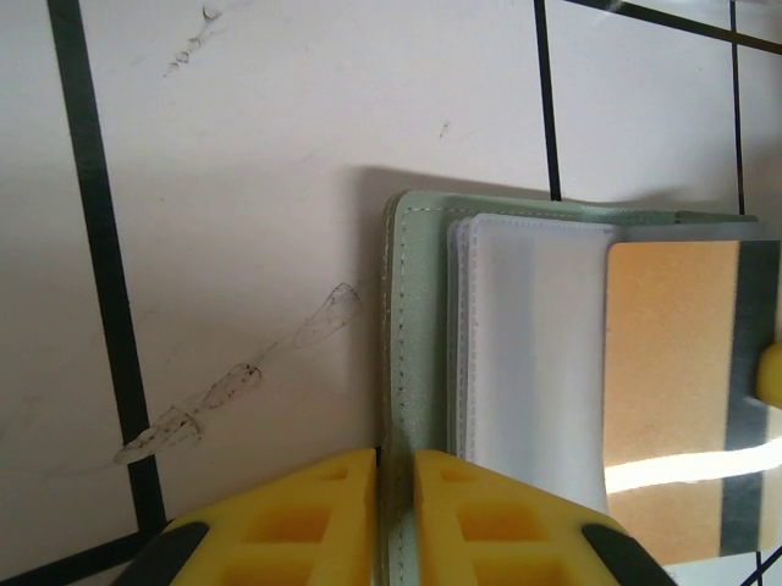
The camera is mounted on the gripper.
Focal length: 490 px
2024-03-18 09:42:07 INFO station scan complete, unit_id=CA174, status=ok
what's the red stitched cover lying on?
the stitched cover is actually pale green, and it's lying on white tiles with dark lines between them.
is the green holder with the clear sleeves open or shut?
it's open, with its clear sleeves showing.
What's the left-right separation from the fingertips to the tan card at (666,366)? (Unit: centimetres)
Right by 6.7 cm
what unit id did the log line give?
the unit id in the log is CA174.
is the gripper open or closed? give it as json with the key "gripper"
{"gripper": "closed"}
